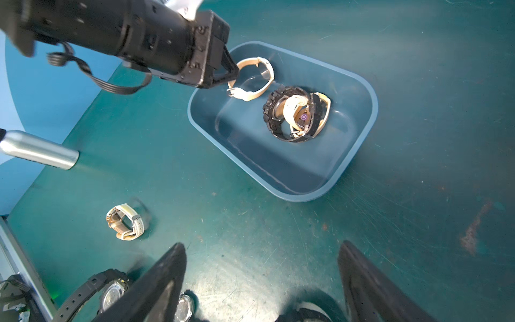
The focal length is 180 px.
[request] To tap the beige watch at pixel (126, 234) on the edge farthest from the gripper, which edge should the gripper aim for, right or left as seen by the camera?
[reply] Left.
[request] Suppose the beige watch is slid to the left in the camera's view while the gripper stays still. Relative to the gripper, is the beige watch moving toward it or away from it?
[reply] Away from it.
